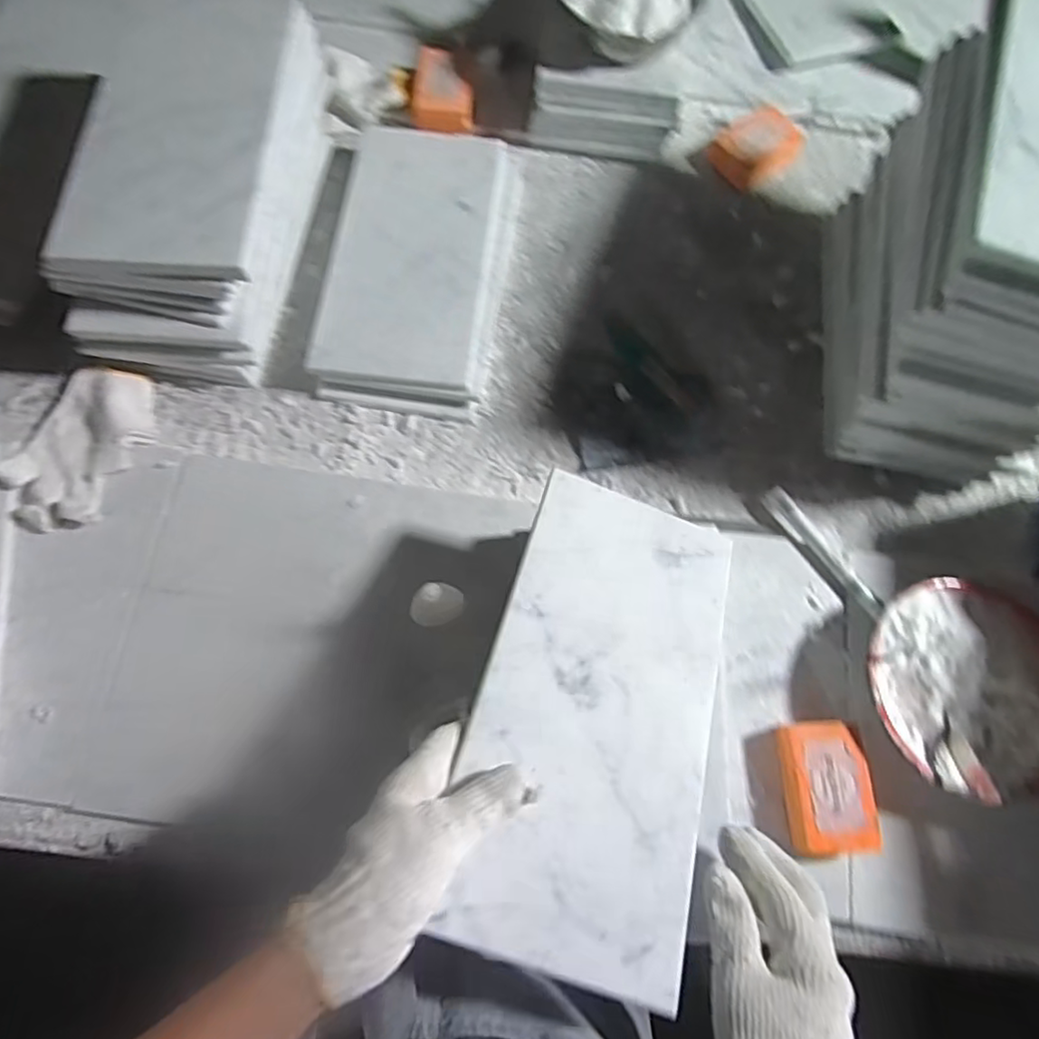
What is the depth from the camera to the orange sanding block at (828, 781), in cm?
49.4
